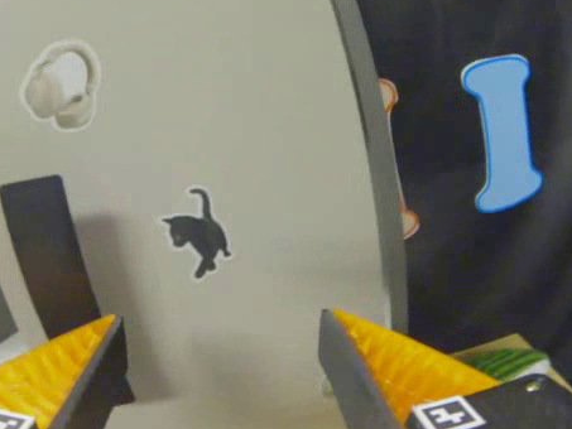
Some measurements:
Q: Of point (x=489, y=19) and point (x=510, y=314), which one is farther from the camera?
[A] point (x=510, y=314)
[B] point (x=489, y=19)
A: A
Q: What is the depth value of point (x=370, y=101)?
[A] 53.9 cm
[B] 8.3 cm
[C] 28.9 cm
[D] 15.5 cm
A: C
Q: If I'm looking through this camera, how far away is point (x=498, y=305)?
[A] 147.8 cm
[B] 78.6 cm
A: B
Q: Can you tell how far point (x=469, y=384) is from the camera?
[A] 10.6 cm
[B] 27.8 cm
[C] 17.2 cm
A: A
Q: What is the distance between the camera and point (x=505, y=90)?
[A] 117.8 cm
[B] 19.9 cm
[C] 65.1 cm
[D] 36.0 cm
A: C
